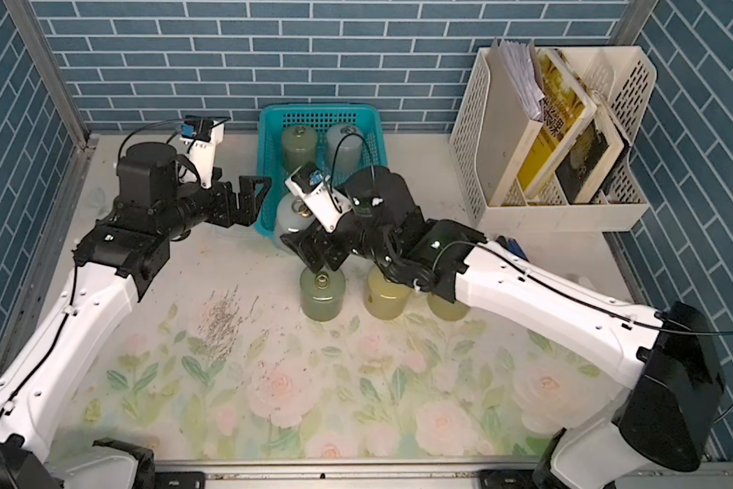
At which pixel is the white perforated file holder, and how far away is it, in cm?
(542, 137), 101.6 cm
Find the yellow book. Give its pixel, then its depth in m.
(567, 105), 0.945 m
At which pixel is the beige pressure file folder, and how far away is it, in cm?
(509, 129), 84.4 cm
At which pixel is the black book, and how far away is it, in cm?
(586, 164), 100.3 cm
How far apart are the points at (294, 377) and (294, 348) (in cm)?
4.9
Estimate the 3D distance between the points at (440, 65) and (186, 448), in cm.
88.5
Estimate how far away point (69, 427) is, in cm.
82.5
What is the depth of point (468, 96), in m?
1.090
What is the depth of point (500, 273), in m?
0.534
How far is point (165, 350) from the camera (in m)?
0.902
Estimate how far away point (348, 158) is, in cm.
113.1
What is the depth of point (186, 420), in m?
0.827
